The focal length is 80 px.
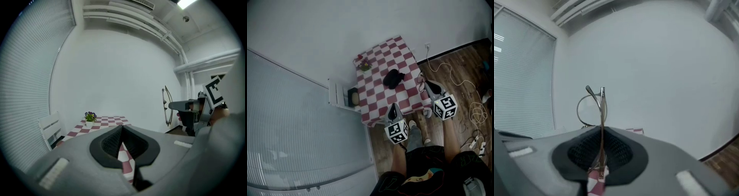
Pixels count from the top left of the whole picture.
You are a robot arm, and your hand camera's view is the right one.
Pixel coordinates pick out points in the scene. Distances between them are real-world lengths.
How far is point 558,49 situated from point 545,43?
255 mm

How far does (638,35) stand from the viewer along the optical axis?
0.82 meters

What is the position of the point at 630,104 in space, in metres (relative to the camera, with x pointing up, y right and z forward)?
(-0.076, 0.154, 0.854)

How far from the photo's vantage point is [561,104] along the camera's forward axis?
36.99 inches

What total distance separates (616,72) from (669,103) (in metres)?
0.68

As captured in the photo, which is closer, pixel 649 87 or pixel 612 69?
pixel 649 87

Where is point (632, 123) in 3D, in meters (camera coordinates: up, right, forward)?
(-0.271, 0.178, 0.845)

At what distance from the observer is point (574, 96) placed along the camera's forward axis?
1.04 meters

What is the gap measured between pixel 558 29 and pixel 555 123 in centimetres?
169.9

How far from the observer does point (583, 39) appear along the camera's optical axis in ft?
3.40

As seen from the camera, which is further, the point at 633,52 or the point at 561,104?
the point at 561,104

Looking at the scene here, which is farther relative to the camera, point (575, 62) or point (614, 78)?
point (575, 62)

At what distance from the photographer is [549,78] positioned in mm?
792

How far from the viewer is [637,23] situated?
0.81m

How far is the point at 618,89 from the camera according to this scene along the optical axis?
2.911 ft

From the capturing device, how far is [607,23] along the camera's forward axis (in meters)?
0.93

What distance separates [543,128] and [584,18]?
211.7 centimetres
